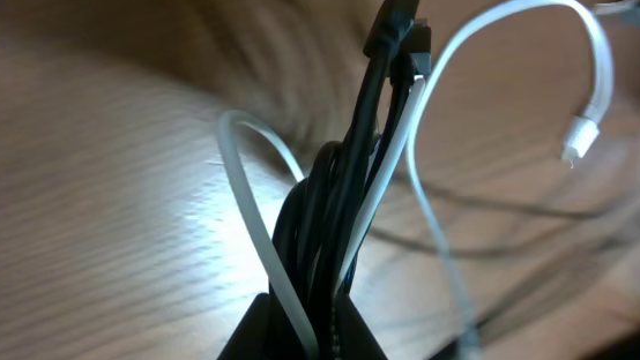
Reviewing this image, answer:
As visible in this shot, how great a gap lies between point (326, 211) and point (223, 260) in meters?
0.11

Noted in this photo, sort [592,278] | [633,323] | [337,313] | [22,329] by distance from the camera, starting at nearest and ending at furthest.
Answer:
[337,313] → [22,329] → [592,278] → [633,323]

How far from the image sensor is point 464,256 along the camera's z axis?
0.23m

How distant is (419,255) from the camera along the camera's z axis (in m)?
0.22

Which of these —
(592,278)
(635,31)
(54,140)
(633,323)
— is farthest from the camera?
(633,323)

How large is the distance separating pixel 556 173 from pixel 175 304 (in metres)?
0.23

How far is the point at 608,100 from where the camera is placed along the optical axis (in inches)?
8.58

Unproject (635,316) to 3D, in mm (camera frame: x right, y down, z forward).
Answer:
(259, 113, 316)

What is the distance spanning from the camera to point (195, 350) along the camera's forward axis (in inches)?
7.62

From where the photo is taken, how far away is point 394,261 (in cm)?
21.3

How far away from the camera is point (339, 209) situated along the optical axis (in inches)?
3.43

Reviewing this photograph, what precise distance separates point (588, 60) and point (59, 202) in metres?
0.26

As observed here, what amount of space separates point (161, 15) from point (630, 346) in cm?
42.7

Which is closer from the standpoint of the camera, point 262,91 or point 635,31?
point 262,91

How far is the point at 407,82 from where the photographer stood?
0.10 m

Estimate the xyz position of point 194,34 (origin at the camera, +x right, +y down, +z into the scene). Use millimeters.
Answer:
(-48, -55, 140)

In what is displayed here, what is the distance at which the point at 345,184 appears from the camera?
0.09 m

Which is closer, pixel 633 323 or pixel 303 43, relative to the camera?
pixel 303 43

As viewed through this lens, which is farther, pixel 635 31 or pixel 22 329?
pixel 635 31

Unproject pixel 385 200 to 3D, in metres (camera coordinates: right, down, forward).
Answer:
(0.033, 0.010, 0.195)

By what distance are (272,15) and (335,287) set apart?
0.11m

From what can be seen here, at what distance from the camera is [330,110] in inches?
6.63

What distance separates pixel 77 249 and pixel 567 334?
338 millimetres
